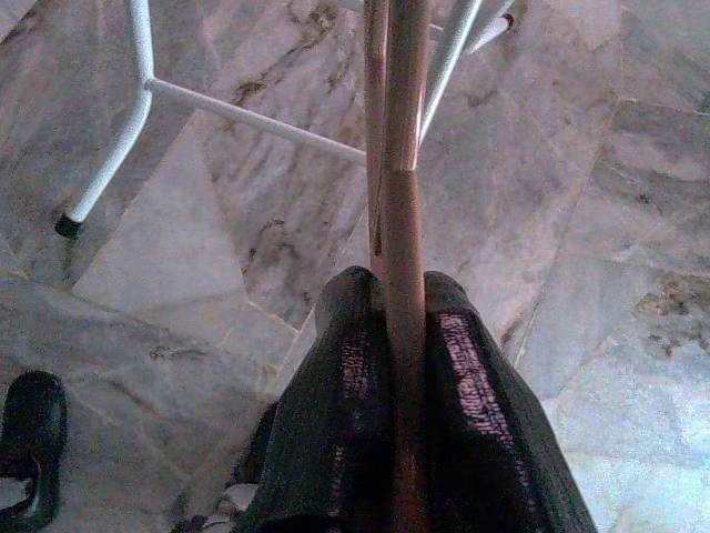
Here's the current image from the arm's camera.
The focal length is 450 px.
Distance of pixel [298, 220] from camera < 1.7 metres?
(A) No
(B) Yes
B
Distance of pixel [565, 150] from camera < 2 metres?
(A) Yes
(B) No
A
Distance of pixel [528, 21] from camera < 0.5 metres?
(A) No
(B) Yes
A
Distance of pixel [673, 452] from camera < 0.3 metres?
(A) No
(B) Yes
A
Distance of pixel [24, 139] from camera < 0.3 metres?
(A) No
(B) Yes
A
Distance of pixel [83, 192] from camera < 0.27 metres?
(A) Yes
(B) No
B
